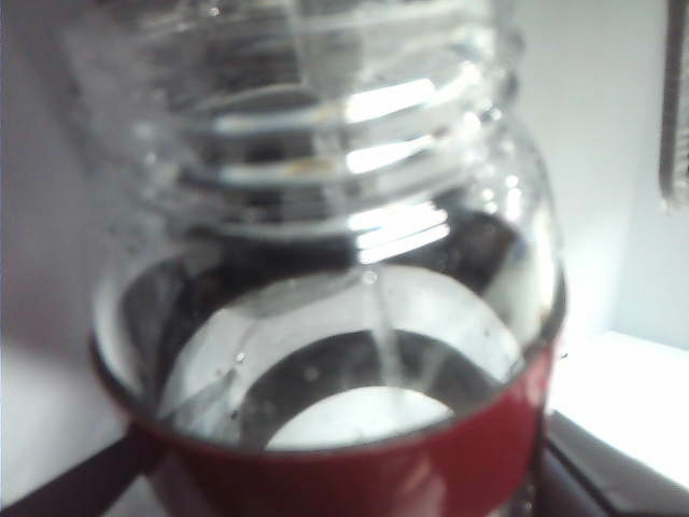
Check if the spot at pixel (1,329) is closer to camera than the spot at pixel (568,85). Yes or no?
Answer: yes
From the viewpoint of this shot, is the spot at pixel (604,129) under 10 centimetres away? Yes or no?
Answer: no
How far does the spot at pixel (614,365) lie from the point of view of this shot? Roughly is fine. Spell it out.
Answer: twenty-two centimetres
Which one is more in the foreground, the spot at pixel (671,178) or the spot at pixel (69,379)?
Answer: the spot at pixel (69,379)
